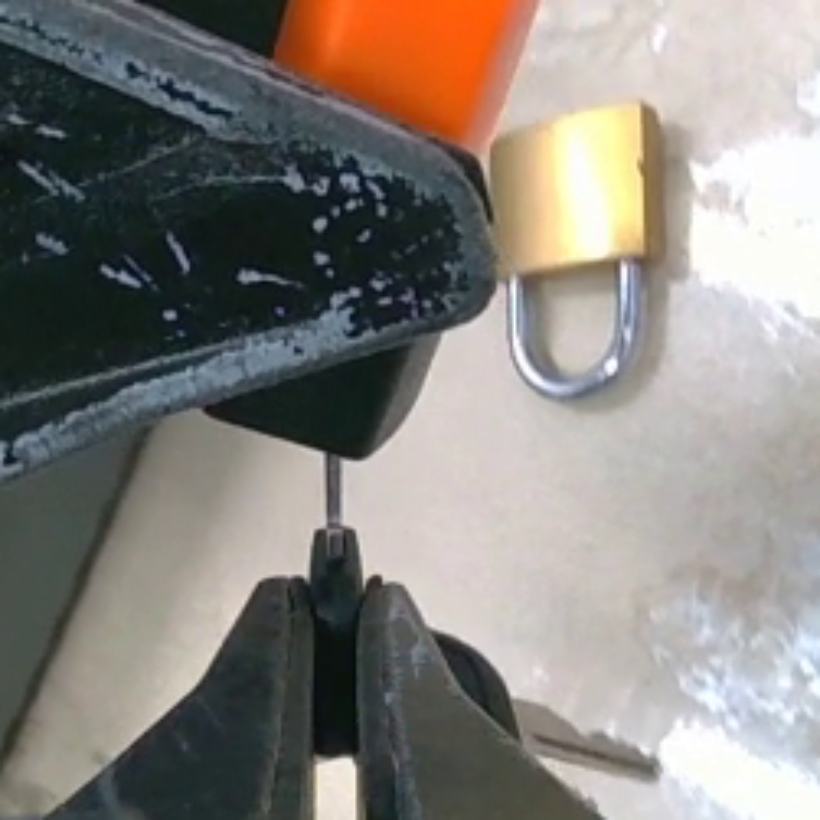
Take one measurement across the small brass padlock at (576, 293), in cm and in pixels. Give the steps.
Real size ≈ 5.7 cm
Endpoints: (576, 112), (576, 396)
Size in the image = 396 − 112 = 284 px
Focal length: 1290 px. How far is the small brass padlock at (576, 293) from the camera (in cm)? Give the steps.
Depth = focal length × real size / size in the image = 1290 × 5.7 / 284 = 25.9 cm
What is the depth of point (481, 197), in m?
0.097
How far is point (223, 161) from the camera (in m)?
0.090
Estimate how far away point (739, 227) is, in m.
0.246
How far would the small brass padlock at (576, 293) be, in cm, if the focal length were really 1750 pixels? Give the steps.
Depth = focal length × real size / size in the image = 1750 × 5.7 / 284 = 35.1 cm
